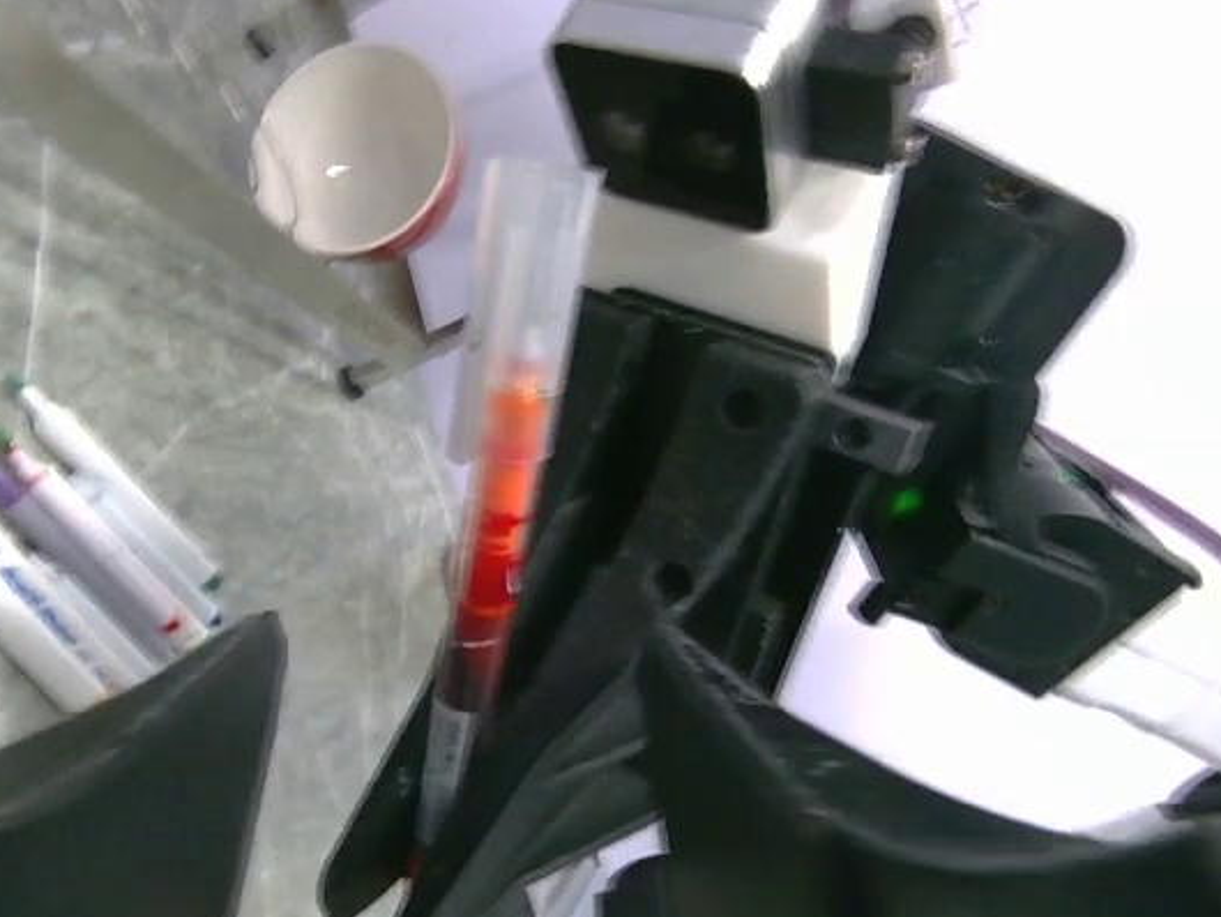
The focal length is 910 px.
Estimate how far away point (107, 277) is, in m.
0.38
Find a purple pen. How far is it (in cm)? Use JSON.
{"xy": [10, 498], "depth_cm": 28.1}
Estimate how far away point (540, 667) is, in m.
0.16
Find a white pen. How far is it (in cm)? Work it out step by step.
Location: (56, 425)
Edge pixels: (8, 379), (214, 585)
Size in the image = √((214 − 8)² + (585 − 379)²) = 291 px
True size ≈ 10.6 cm
Distance from the camera = focal length × true size ÷ size in the image = 910 × 10.6 ÷ 291 = 33.1 cm
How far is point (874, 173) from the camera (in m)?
0.16
